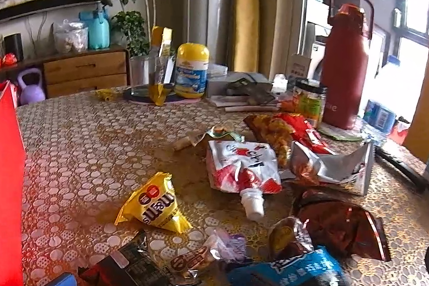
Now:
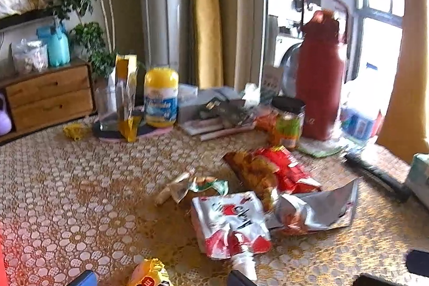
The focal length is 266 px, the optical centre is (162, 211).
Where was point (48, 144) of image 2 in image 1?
[79, 102]
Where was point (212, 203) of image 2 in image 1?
[226, 145]
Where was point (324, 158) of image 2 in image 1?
[344, 142]
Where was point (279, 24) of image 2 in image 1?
[316, 32]
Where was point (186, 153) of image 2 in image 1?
[209, 119]
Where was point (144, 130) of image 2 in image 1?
[172, 98]
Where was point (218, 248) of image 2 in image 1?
[228, 182]
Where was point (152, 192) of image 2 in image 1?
[171, 141]
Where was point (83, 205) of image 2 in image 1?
[104, 145]
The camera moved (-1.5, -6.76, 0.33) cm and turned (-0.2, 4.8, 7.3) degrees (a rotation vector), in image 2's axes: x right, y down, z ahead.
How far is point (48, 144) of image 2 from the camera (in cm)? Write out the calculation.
Same point in image 1: (79, 102)
Lens distortion: too large to triangulate
Estimated depth ≈ 46.4 cm
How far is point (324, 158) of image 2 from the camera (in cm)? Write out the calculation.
Same point in image 1: (344, 142)
Lens distortion: too large to triangulate
Estimated depth ≈ 39.7 cm
